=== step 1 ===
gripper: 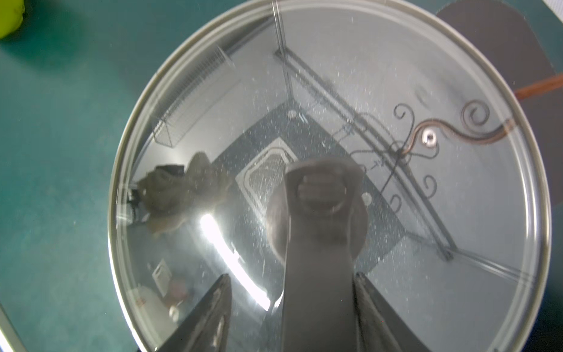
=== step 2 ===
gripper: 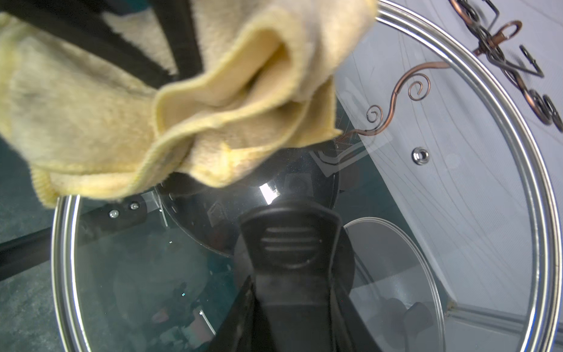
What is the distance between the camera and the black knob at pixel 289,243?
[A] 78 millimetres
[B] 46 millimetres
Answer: A
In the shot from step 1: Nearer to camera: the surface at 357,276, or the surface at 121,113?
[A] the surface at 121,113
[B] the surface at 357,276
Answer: B
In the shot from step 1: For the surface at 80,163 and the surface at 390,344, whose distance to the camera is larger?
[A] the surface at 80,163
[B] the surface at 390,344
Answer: A
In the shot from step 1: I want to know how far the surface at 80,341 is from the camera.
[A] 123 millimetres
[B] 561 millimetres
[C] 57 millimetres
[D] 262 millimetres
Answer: D
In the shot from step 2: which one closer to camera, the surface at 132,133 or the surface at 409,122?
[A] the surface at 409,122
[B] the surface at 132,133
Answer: B
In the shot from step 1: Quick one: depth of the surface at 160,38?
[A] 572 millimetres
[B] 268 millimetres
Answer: B
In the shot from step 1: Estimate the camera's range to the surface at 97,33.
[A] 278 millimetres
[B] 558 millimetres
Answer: A
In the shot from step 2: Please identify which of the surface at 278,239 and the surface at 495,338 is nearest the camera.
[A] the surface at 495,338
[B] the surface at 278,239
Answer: B
